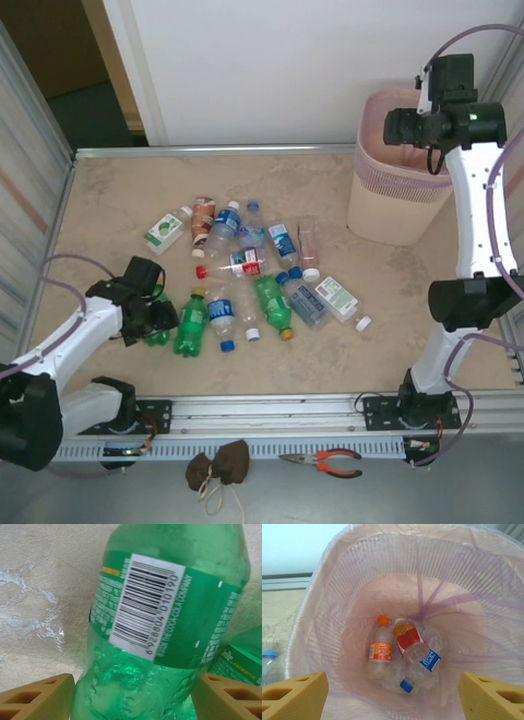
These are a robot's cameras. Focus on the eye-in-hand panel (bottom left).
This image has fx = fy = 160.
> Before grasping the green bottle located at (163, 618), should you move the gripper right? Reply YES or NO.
YES
